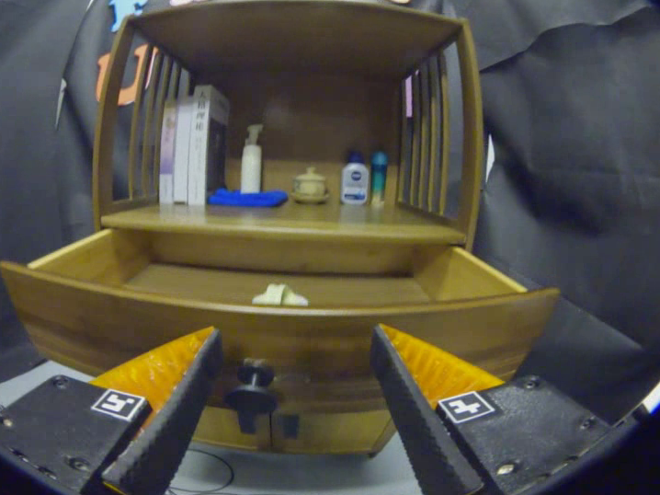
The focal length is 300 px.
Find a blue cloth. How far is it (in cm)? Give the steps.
Location: (269, 199)
Edge pixels: (211, 197), (286, 199)
Span in pixels = sqrt((286 - 211)**2 + (199 - 197)**2) = 75 px
Real span ~ 15.1 cm
Distance = focal length * real span / span in pixels = 300 * 15.1 / 75 = 60.4 cm
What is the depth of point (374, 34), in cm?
41.0
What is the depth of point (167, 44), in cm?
43.5
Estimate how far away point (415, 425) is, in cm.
6.6
